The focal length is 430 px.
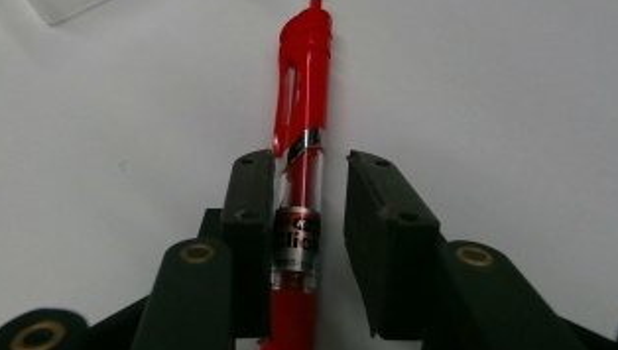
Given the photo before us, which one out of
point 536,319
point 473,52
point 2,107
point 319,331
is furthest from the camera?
point 473,52

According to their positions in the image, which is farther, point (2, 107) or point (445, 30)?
point (445, 30)

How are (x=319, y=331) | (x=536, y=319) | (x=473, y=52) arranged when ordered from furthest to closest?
1. (x=473, y=52)
2. (x=319, y=331)
3. (x=536, y=319)

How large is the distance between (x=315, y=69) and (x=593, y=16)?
10.2cm

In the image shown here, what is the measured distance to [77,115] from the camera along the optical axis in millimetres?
123

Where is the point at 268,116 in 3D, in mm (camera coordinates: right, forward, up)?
(-12, 127, 17)

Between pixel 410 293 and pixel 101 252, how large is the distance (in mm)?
78

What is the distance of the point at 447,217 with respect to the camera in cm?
11.9

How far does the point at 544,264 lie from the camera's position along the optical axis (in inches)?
4.55

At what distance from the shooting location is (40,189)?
113 millimetres

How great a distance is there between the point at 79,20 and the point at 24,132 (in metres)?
0.045

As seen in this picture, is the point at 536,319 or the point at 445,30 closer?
the point at 536,319

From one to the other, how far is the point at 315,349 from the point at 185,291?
0.046 metres

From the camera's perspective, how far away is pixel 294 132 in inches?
4.03

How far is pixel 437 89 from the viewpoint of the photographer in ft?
0.446

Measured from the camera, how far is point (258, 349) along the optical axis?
85mm

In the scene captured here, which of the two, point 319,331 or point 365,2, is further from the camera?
point 365,2

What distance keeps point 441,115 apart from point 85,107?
0.356 ft

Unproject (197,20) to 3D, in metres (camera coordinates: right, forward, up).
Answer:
(-0.038, 0.141, 0.053)

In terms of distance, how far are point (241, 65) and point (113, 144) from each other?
0.046m

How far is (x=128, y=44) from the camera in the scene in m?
0.135

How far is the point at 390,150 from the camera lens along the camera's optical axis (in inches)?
4.96

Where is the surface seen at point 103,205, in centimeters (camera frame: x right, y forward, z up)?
(-5.6, 11.2, -0.8)
